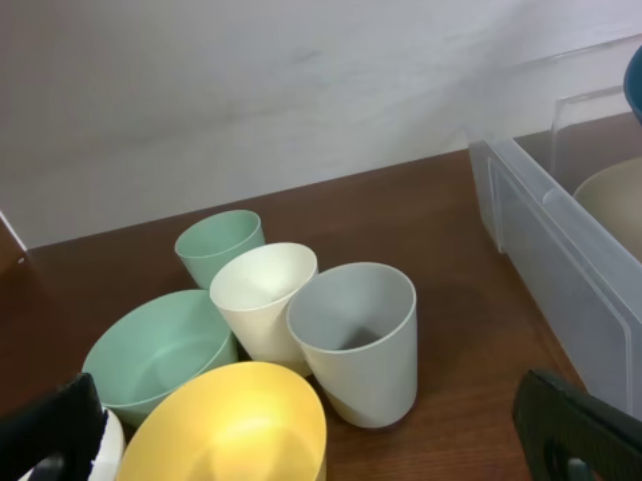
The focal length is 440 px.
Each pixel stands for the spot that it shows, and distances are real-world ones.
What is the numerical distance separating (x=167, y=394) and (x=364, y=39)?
45.8cm

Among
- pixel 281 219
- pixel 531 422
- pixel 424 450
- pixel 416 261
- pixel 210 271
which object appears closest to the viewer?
pixel 531 422

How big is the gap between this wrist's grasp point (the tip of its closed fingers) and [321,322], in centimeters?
18.8

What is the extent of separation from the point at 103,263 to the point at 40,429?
0.566 meters

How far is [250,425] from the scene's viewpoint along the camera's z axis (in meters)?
0.290

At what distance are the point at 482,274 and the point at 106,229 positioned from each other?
57.1 centimetres

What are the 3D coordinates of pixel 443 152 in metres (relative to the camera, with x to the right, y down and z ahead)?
(0.169, -0.121, 0.602)

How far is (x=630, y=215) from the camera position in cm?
34.4

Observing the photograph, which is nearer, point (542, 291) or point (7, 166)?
point (542, 291)

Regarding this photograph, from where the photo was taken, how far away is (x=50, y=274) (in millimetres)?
599

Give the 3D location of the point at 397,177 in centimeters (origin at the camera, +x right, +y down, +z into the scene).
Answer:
(10.1, -8.4, 57.7)

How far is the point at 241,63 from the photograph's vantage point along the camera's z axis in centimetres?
55.2

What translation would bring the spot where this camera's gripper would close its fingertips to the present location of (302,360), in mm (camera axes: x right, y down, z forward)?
(-10, 48, 201)

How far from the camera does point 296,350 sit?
289 millimetres

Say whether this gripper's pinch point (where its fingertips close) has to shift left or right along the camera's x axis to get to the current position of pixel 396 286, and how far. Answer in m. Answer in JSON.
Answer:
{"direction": "right", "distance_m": 0.048}

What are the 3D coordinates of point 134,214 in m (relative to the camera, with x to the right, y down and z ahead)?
(-0.289, -0.040, 0.665)

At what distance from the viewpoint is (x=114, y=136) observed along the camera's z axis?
0.605 meters

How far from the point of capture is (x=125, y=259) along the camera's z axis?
0.578 m

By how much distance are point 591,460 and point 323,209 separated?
1.601 ft

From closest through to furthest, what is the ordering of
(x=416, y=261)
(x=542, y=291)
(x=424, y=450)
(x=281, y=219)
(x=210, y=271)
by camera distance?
1. (x=424, y=450)
2. (x=542, y=291)
3. (x=210, y=271)
4. (x=416, y=261)
5. (x=281, y=219)

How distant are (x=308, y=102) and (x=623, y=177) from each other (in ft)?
1.196

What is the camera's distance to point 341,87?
56.3 centimetres

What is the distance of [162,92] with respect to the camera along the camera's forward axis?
57.3 cm

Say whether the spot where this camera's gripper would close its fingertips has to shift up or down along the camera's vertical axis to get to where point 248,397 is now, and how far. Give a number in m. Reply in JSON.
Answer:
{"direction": "down", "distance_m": 0.070}

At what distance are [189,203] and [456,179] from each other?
38.5cm

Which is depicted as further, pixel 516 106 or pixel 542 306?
pixel 516 106
